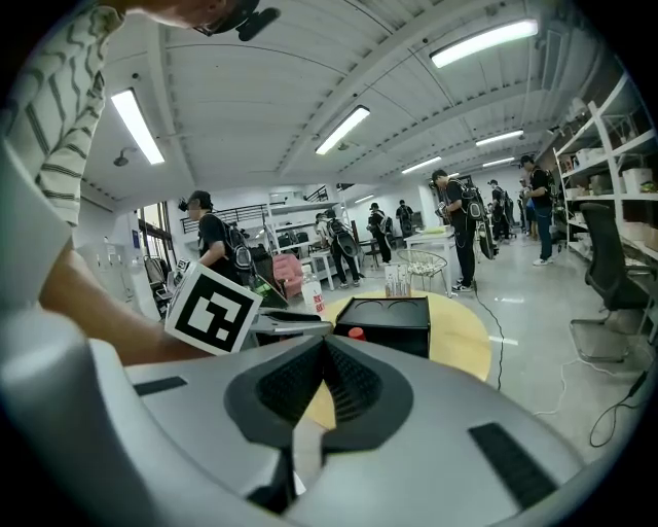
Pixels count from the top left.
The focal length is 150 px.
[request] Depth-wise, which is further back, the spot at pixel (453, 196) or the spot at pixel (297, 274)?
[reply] the spot at pixel (297, 274)
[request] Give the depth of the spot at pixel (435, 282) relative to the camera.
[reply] 6.9 feet
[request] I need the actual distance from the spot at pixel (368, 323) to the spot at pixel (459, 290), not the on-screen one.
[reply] 6.9 feet
